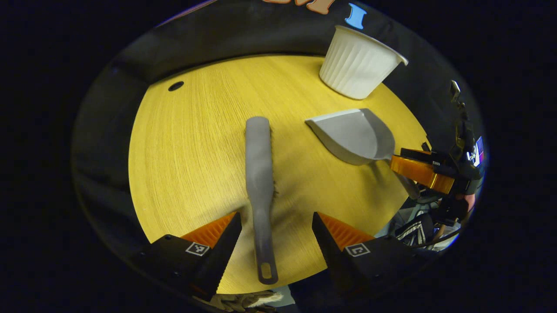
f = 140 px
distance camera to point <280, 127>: 23 centimeters
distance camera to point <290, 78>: 28 centimeters
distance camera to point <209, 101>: 22 centimeters
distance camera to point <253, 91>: 25 centimeters
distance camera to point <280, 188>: 19 centimeters
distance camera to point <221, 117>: 22 centimeters
